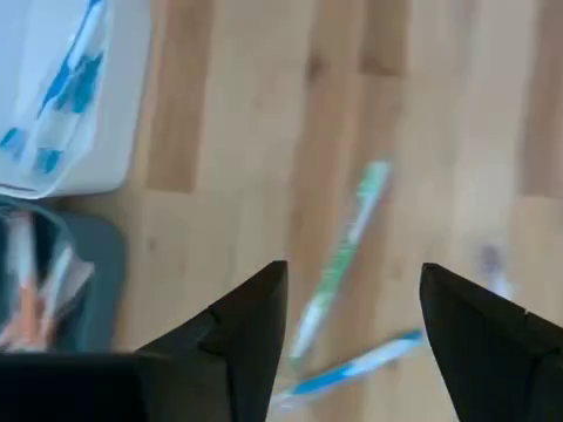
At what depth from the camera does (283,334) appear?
100 mm

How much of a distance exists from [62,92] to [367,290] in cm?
30.7

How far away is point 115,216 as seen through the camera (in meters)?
0.359

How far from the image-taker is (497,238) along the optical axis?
279 millimetres

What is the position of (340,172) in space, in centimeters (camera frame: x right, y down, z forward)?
(4.9, -3.1, 30.9)

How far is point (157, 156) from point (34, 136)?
0.325 feet

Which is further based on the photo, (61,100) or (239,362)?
(61,100)

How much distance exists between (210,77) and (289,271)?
0.180m

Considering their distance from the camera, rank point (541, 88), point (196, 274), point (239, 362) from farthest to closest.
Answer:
point (196, 274), point (541, 88), point (239, 362)

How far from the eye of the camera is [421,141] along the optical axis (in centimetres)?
29.3

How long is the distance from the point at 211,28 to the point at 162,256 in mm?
204

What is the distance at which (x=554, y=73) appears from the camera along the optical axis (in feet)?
0.881

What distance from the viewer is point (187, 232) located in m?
0.342

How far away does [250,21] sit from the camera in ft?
1.080

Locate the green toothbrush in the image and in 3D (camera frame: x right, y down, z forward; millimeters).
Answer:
[343,253], at (51, 35, 308)

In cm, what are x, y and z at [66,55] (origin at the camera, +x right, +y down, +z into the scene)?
(-18.3, -13.3, 34.4)

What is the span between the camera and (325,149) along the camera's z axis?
312mm

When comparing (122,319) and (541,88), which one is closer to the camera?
(541,88)
